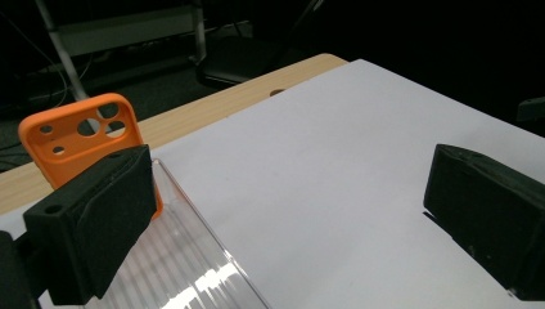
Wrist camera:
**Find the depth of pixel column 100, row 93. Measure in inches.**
Measured from the camera, pixel column 100, row 93 is 61.2 in away.

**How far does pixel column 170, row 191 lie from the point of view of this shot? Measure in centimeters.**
Along the camera's viewing axis, pixel column 170, row 191 is 31.9 cm out.

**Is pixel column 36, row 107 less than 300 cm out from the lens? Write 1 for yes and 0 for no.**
1

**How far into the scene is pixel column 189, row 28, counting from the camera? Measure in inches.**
Looking through the camera, pixel column 189, row 28 is about 66.8 in away.

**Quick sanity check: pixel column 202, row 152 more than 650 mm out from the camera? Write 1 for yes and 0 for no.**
0

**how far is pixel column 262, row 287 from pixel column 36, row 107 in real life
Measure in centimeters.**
distance from pixel column 36, row 107 to pixel column 262, row 287 is roughly 167.8 cm

